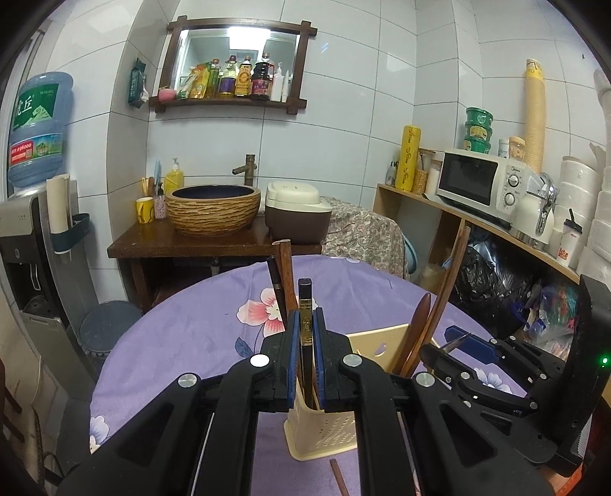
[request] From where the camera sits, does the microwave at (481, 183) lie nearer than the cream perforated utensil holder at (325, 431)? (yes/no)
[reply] No
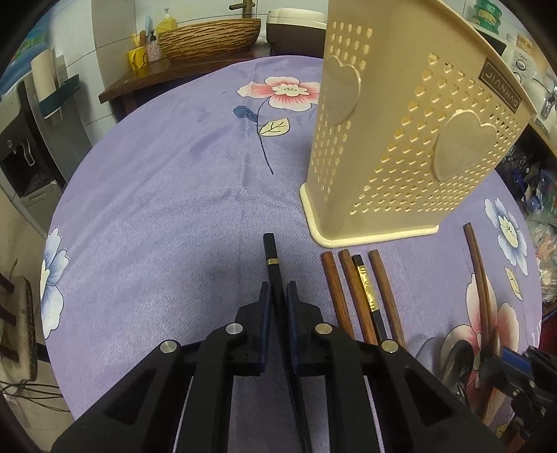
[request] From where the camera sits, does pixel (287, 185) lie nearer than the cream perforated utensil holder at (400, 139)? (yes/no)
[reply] No
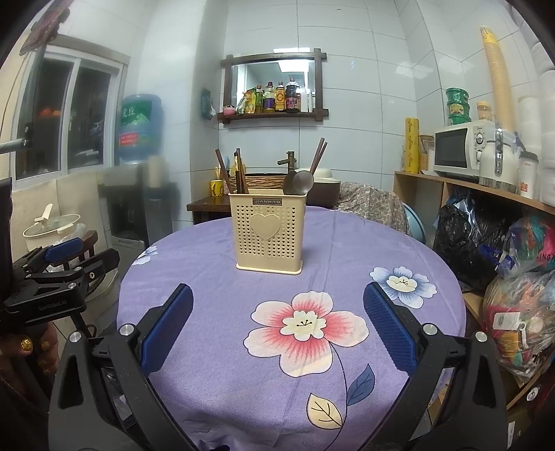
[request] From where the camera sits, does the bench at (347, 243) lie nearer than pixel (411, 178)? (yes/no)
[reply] Yes
